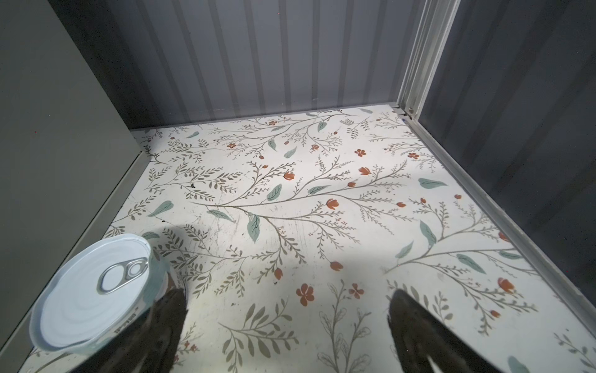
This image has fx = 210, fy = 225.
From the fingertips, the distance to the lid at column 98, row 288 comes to 14.3 centimeters.
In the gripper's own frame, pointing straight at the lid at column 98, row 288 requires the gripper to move down.
